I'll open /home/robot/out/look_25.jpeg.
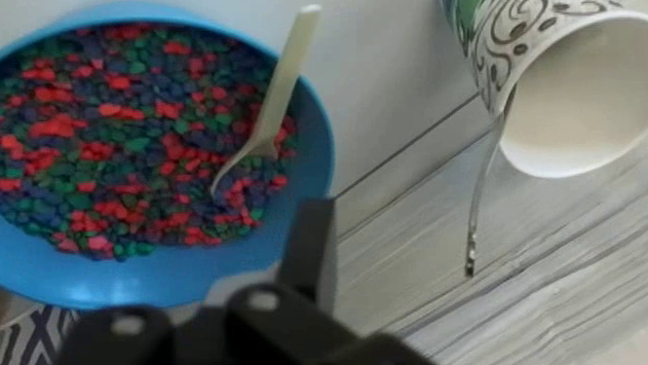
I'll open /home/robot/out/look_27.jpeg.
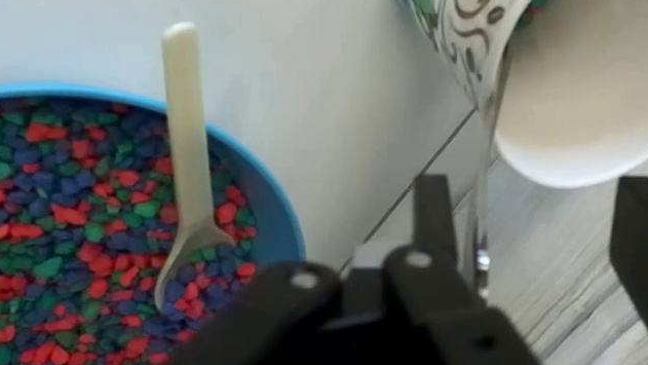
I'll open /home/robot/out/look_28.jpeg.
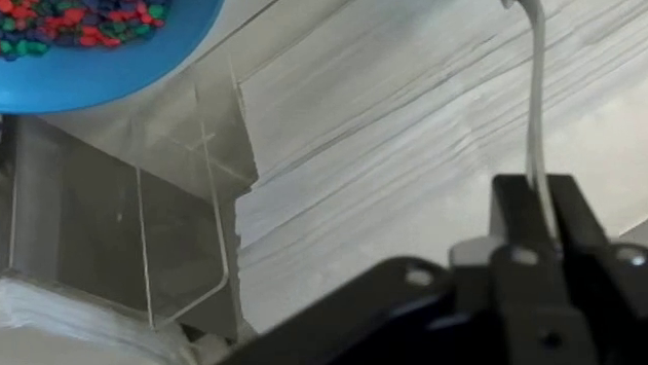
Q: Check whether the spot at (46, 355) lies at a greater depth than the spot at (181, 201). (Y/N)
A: N
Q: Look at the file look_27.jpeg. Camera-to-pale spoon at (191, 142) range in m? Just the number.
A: 0.235
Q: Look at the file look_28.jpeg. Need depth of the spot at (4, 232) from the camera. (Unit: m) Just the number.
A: 0.411
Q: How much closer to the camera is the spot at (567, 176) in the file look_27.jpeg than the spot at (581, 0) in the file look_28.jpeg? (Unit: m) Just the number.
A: 0.087
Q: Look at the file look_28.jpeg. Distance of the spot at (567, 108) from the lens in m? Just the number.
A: 0.296
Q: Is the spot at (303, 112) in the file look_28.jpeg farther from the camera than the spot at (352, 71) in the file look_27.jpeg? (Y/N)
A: Y
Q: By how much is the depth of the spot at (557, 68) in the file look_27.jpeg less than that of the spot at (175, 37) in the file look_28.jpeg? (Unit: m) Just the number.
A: 0.092
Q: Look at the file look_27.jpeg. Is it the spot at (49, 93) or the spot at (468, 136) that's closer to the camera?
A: spot at (49, 93)
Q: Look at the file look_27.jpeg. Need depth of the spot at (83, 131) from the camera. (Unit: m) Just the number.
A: 0.256
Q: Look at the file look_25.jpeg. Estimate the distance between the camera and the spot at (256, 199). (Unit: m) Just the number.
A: 0.398
